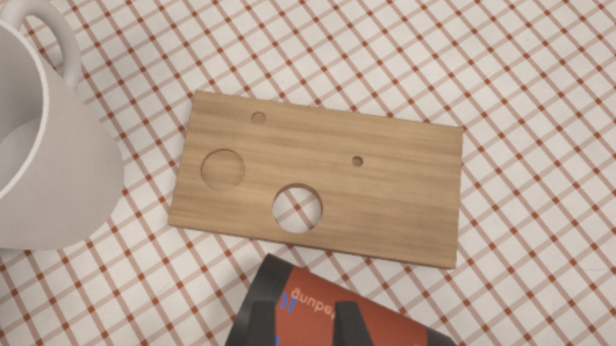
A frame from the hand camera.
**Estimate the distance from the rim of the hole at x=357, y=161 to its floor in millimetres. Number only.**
6

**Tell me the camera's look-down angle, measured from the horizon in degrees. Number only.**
76

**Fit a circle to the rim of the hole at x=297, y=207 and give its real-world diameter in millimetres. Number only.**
29

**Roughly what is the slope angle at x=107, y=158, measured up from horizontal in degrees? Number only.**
87

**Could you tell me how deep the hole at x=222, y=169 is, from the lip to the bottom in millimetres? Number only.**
5

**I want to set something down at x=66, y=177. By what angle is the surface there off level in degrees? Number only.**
88

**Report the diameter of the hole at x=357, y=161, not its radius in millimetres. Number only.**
7

